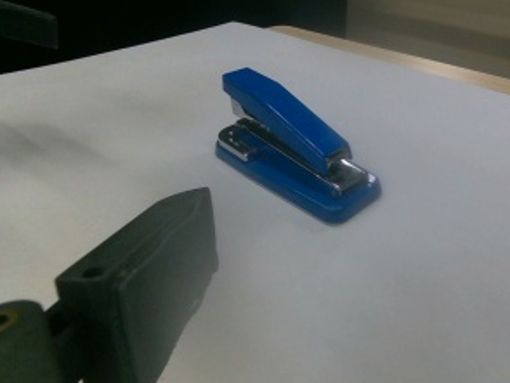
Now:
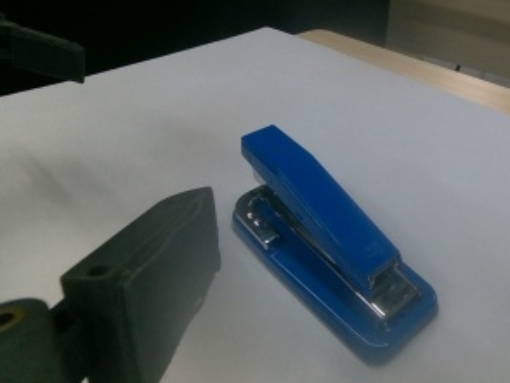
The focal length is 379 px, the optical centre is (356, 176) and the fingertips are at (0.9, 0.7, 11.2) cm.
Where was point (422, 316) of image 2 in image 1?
[369, 192]
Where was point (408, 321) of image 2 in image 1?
[358, 194]
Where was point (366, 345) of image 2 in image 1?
[324, 210]
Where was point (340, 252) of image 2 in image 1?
[304, 143]
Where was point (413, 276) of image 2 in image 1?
[364, 170]
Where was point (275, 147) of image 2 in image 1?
[251, 80]
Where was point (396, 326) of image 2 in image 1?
[348, 197]
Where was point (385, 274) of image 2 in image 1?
[340, 167]
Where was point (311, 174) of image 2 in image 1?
[280, 94]
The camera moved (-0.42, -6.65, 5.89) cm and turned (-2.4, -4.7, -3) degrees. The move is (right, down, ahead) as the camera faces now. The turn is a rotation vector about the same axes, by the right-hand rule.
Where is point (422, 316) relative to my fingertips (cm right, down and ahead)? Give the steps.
Match in image 1: (369, 192)
Lens distortion: small
With the camera's turn undone = (369, 192) rotated by (2.4, 4.7, 3) degrees = (400, 178)
Shift in y = 178 − 316 = -138 px
Pixels from centre = 178 − 176 = 2 px
Depth = (focal length × move down − pixels from centre × move ahead) ÷ shift = (379 × (-6.65) − 2 × 5.89) ÷ (-138) = (-2520.35 − 11.78) ÷ (-138) = -2532.13 ÷ (-138) = 18.3 cm
Right of the camera = (x − centre x) × depth ÷ focal length = (422 − 356) × 18.3 ÷ 379 = 3.2 cm
Down from the camera = (y − centre y) × depth ÷ focal length = (316 − 176) × 18.3 ÷ 379 = 6.8 cm
From the fingertips = (right, down, depth) − fingertips = (3.2, 6.8, 18.3) − (0.9, 0.7, 11.2) = (2.3, 6.1, 7.1) cm
Between the fingers? no
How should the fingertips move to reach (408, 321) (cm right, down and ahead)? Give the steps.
Match in image 1: (358, 194)
Lens distortion: small
With the camera's turn undone = (358, 194) rotated by (2.4, 4.7, 3) degrees = (389, 179)
Shift in y = 179 − 321 = -142 px
Pixels from centre = 179 − 176 = 3 px
Depth = (focal length × move down − pixels from centre × move ahead) ÷ shift = (379 × (-6.65) − 3 × 5.89) ÷ (-142) = (-2520.35 − 17.67) ÷ (-142) = -2538.02 ÷ (-142) = 17.9 cm
Right of the camera = (x − centre x) × depth ÷ focal length = (408 − 356) × 17.9 ÷ 379 = 2.5 cm
Down from the camera = (y − centre y) × depth ÷ focal length = (321 − 176) × 17.9 ÷ 379 = 6.8 cm
From the fingertips = (right, down, depth) − fingertips = (2.5, 6.8, 17.9) − (0.9, 0.7, 11.2) = (1.6, 6.1, 6.7) cm
Between the fingers? no
